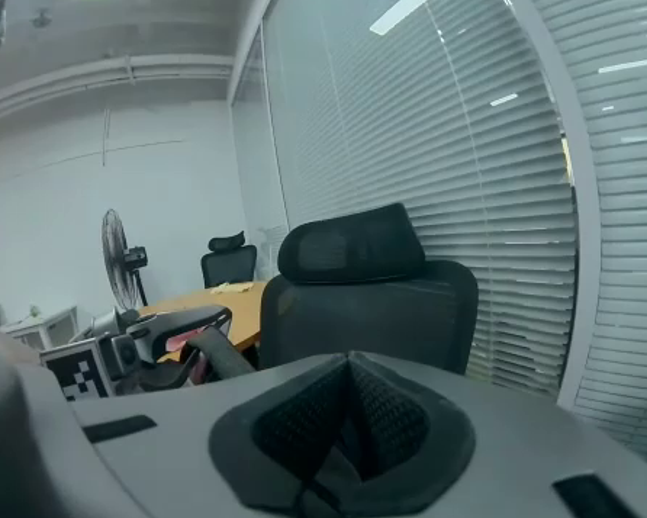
### Q: distance between the spot at pixel (392, 121) and the spot at pixel (266, 260) in cm? Tell me briefly.
Just about 137.6 centimeters.

### what is distance between the spot at pixel (419, 305) and the spot at pixel (263, 171)
Measure in cm. Tell me briefly.
Roughly 123.1 centimeters.

### Give me the range from the camera to the spot at pixel (382, 140). Measure in cm. Tell me briefly.
I'd say 49.6 centimeters.

### How far is the spot at pixel (419, 305) from where the picture was taken in cm? Tell me briefly.
Roughly 39.7 centimeters from the viewpoint.

### Depth of the spot at pixel (250, 222) from the viewer in cm? Tell me briefly.
Maybe 187.6 centimeters.

### I need to know which of the spot at pixel (392, 121) and the spot at pixel (266, 260) is farther from the camera. Tell me briefly.
The spot at pixel (266, 260) lies farther out.

### Work out how far the spot at pixel (263, 171) is from the camera's viewpoint. Measure in cm. Tell me briefly.
About 129.3 centimeters.

